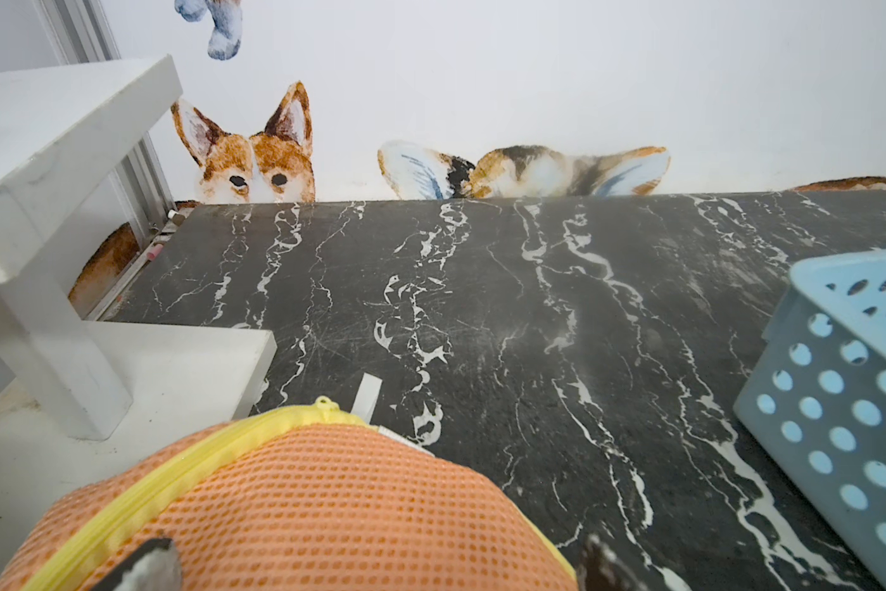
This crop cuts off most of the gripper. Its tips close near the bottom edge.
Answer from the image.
Query: Would the hand remain short of the blue basket located at column 823, row 393 following a 6.2 centimeters forward move along its axis? Write 1 for yes and 0 for no.
Result: 1
Query: Which way should I jog the tool to line it up with the blue basket located at column 823, row 393, left or right?
Result: Right
